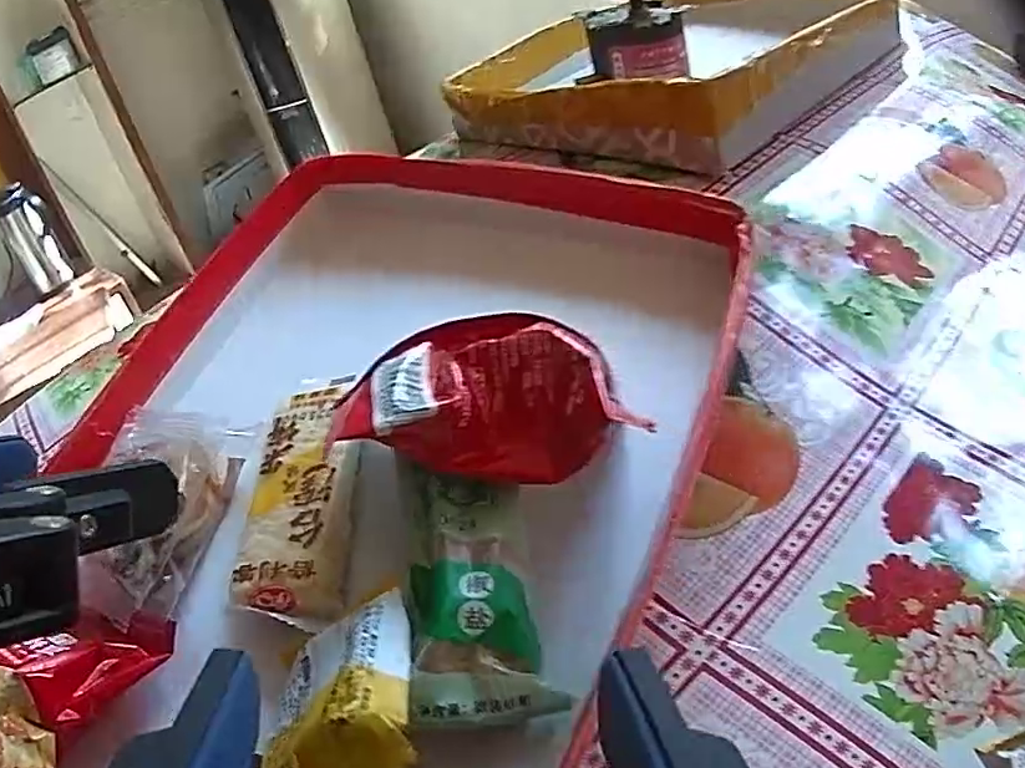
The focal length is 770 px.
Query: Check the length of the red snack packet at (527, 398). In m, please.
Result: ~0.068 metres
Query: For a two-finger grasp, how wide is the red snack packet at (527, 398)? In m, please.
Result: ~0.044 metres
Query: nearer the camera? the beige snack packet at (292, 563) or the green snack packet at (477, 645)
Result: the green snack packet
